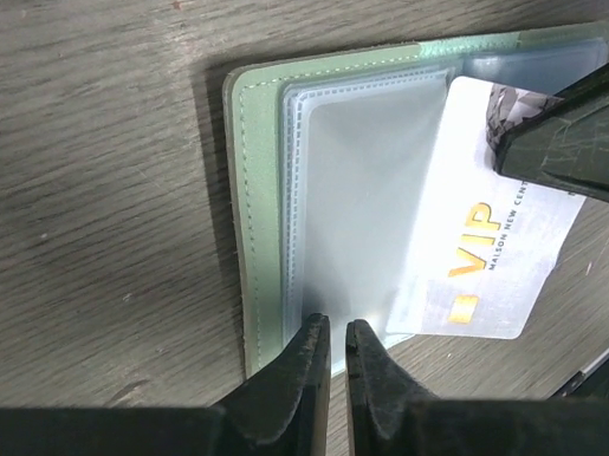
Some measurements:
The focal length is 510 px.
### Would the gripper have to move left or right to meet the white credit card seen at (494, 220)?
right

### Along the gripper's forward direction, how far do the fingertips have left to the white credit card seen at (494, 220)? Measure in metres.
0.035

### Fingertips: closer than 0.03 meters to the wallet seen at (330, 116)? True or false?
false

